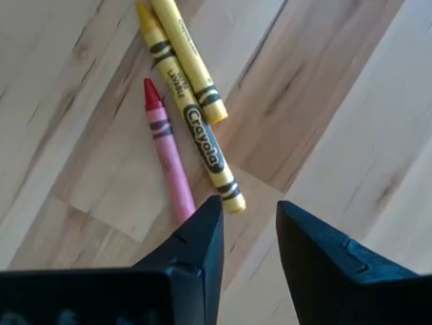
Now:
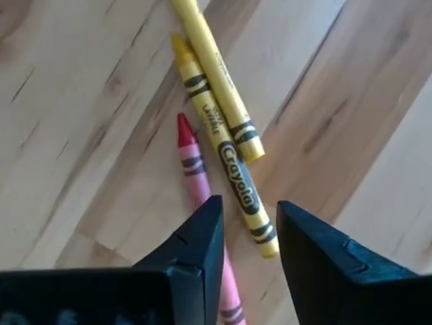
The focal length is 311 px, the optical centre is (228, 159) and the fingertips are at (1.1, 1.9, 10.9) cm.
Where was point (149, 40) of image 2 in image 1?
[114, 7]
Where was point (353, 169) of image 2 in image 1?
[310, 129]
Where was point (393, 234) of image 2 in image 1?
[349, 187]
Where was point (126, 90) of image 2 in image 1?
[93, 56]
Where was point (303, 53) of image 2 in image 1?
[263, 19]
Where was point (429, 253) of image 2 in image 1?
[380, 204]
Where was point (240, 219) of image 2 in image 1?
[207, 178]
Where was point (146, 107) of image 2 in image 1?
[114, 72]
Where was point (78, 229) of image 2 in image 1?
[52, 192]
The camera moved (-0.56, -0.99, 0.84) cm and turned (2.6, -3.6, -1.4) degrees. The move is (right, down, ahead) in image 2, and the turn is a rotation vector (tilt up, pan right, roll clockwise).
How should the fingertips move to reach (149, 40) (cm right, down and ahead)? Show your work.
Same point in image 1: (114, 7)
Lens distortion: small, but the parallax is too slight for a reliable depth
Depth ≈ 11.9 cm
Right of the camera = (x - centre x) × depth / focal length = (149 - 228) × 11.9 / 311 = -3.0 cm
Down from the camera = (y - centre y) × depth / focal length = (40 - 159) × 11.9 / 311 = -4.6 cm
From the fingertips = (right, down, depth) - fingertips = (-3.0, -4.6, 11.9) - (1.1, 1.9, 10.9) = (-4.1, -6.5, 1.0) cm
Between the fingers? no
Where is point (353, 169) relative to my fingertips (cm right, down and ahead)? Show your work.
Same point in image 1: (310, 129)
Lens distortion: small
With the camera's turn undone = (310, 129) rotated by (-2.6, 3.6, 1.4) degrees = (332, 145)
Shift in y = 145 - 169 = -24 px
Pixels from centre = 145 - 159 = -14 px
Depth = (focal length × move down - pixels from centre × move ahead) / shift = (311 × (-0.99) - (-14) × 0.84) / (-24) = (-307.89 - (-11.76)) / (-24) = -296.13 / (-24) = 12.3 cm
Right of the camera = (x - centre x) × depth / focal length = (353 - 228) × 12.3 / 311 = 4.9 cm
Down from the camera = (y - centre y) × depth / focal length = (169 - 159) × 12.3 / 311 = 0.4 cm
From the fingertips = (right, down, depth) - fingertips = (4.9, 0.4, 12.3) - (1.1, 1.9, 10.9) = (3.8, -1.5, 1.4) cm
Between the fingers? no
